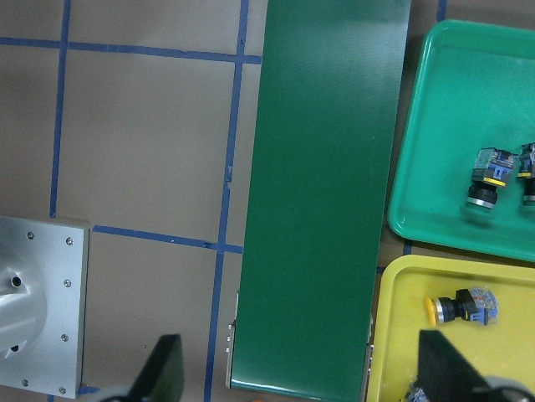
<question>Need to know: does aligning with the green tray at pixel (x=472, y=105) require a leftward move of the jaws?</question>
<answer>No.</answer>
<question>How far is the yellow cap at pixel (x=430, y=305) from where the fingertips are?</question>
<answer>Straight-line range from the fingertips to the yellow cap at pixel (x=430, y=305): 35.1 centimeters.</answer>
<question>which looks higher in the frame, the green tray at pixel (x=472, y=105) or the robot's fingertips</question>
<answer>The green tray at pixel (x=472, y=105) is higher in the frame.</answer>
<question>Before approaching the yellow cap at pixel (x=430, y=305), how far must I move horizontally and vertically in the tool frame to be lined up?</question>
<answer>The alignment correction needed for the yellow cap at pixel (x=430, y=305) in the gripper's frame is 17.7 centimeters to the right and 9.2 centimeters down.</answer>
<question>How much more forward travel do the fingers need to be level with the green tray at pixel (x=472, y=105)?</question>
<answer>Along the gripper's pointing direction, the green tray at pixel (x=472, y=105) lies ahead of the fingertips by 31.2 centimeters.</answer>
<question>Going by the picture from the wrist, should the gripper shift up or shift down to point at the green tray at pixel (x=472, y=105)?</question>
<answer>To point straight at the green tray at pixel (x=472, y=105), the robot's hand shifts in its camera picture up.</answer>
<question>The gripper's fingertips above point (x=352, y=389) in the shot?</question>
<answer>Yes.</answer>
